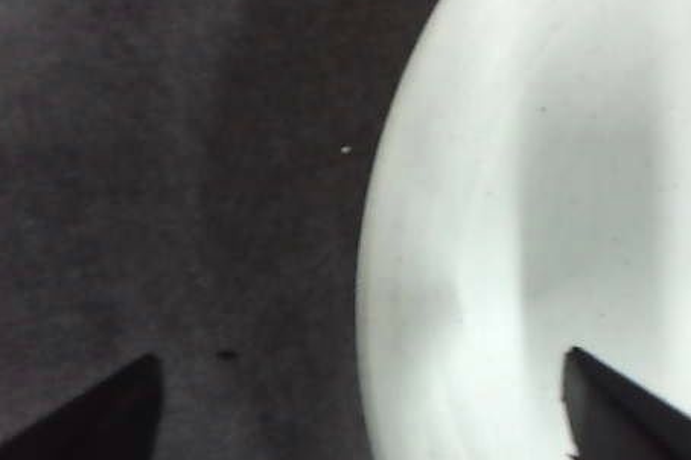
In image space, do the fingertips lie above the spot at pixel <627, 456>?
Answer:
Yes.
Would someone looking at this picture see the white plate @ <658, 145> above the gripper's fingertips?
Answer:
Yes.
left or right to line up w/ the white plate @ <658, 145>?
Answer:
Right.
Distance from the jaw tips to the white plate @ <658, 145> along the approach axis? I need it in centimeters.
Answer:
3.8 centimeters.
